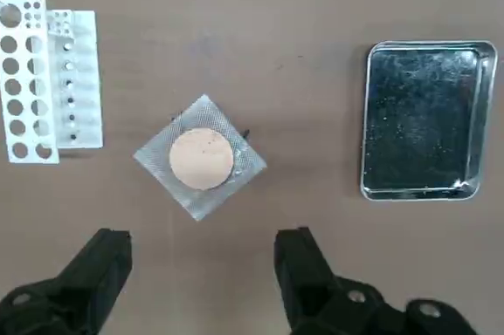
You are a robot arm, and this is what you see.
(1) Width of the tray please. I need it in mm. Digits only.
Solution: 201
